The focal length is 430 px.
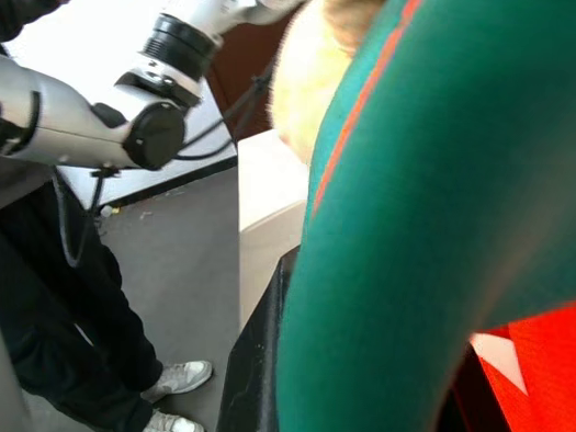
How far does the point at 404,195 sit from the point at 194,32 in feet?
1.26

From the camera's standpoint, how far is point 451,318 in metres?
0.05

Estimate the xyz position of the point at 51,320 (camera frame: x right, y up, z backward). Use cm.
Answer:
(-47.6, -21.1, -87.7)

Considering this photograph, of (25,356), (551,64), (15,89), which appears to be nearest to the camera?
(551,64)

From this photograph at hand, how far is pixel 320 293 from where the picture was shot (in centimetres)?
5.3

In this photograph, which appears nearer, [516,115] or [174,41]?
[516,115]

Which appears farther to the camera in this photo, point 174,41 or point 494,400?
point 174,41

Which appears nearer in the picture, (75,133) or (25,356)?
(75,133)

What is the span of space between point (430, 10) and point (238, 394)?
5.9 cm

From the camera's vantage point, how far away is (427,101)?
0.05 meters

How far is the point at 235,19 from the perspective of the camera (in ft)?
1.33

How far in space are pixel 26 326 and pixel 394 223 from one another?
963mm

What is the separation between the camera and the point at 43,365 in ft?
2.85

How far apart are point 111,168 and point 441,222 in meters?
0.36

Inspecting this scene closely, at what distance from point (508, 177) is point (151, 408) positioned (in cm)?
122.1

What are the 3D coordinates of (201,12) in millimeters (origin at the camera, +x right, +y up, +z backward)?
(-77, 180, -384)

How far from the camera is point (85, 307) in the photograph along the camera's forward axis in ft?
3.35

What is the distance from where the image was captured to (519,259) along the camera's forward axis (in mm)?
58

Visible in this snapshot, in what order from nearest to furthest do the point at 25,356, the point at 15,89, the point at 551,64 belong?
1. the point at 551,64
2. the point at 15,89
3. the point at 25,356

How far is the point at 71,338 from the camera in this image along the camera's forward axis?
91.5cm

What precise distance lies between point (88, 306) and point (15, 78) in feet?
2.74

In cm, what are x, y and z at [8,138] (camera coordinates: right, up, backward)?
(-19.4, 5.4, -30.4)

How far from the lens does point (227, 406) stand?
6.6 cm
